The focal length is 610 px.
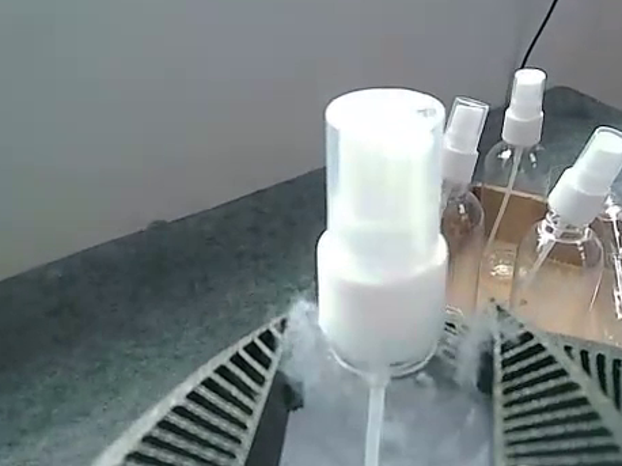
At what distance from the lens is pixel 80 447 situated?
12.82 inches

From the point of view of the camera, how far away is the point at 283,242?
477mm

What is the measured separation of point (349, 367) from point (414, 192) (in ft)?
0.12

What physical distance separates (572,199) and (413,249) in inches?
7.84

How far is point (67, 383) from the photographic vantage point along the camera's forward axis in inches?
14.40

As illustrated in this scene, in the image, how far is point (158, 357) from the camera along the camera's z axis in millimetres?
378

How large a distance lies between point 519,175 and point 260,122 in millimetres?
229

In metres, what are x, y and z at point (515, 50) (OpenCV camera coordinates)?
(0.219, -0.195, 0.650)

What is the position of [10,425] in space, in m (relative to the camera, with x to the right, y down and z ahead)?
(-0.163, 0.105, 0.342)

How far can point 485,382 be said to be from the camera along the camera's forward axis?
0.11 metres

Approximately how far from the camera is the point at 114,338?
397 millimetres

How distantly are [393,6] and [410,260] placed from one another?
1.584 ft

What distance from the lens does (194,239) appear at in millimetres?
489

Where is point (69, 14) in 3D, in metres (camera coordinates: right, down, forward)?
(-0.156, -0.142, 0.406)

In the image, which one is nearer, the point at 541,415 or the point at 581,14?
the point at 541,415

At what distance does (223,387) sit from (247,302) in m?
0.31

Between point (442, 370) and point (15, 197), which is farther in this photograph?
point (15, 197)

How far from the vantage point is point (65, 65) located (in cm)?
41.9

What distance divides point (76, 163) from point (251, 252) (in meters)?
0.14

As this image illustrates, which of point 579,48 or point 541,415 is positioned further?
point 579,48

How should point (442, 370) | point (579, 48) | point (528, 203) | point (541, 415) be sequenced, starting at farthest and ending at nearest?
point (579, 48) → point (528, 203) → point (442, 370) → point (541, 415)

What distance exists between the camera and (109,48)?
428 millimetres

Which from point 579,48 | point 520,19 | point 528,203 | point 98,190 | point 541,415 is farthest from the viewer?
point 579,48
